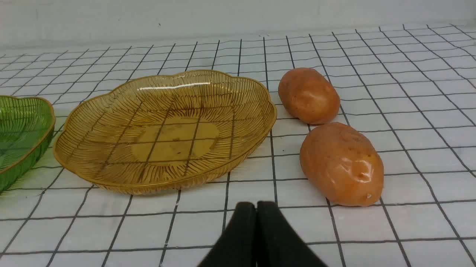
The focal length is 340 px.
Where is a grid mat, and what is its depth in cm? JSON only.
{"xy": [409, 111], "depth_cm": 43.7}
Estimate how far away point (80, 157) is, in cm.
37.6
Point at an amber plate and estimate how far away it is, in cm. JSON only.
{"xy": [167, 183], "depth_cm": 31.0}
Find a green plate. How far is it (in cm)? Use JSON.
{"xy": [22, 130], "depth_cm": 45.4}
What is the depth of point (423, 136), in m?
0.39
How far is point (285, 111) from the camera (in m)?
0.46
